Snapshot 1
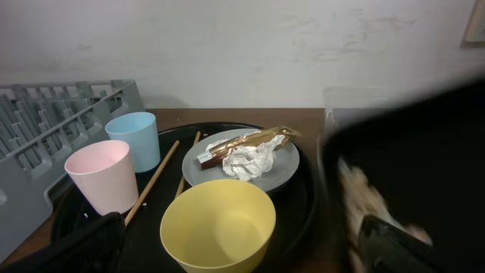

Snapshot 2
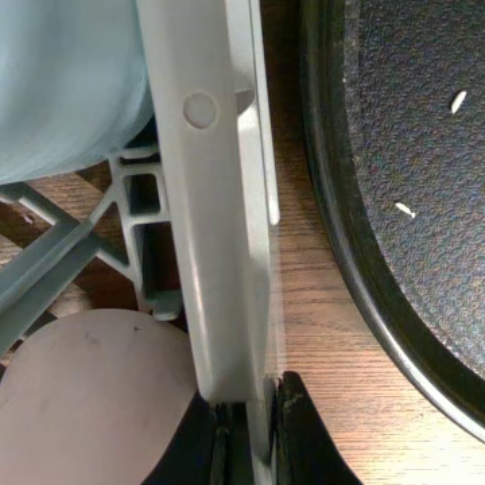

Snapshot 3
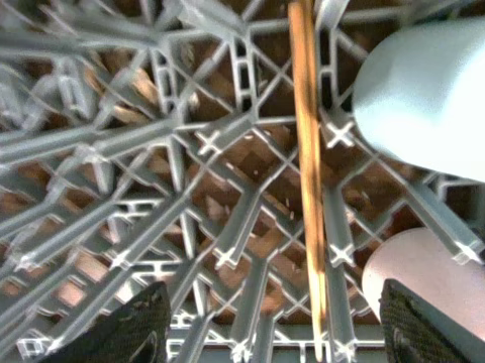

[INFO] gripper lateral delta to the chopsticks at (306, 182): right by 1.9 centimetres
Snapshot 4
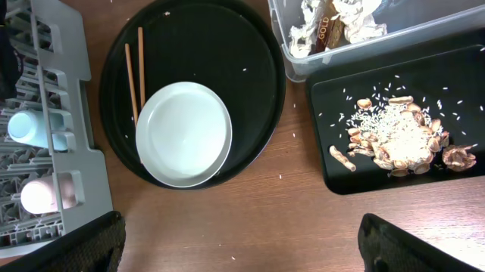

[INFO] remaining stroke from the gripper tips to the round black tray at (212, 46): 40.7 centimetres
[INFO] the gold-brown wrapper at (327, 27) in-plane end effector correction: right by 13.0 centimetres, up by 6.6 centimetres
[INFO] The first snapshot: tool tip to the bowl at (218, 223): 22.1 centimetres
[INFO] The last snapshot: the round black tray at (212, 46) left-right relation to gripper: left
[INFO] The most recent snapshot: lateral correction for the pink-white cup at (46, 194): left
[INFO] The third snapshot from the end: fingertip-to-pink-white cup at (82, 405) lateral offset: left by 4.9 centimetres
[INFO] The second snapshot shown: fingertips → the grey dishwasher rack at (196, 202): 5.4 centimetres
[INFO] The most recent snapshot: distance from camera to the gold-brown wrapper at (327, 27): 37.3 centimetres
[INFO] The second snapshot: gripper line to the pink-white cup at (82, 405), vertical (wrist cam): down by 2.3 centimetres
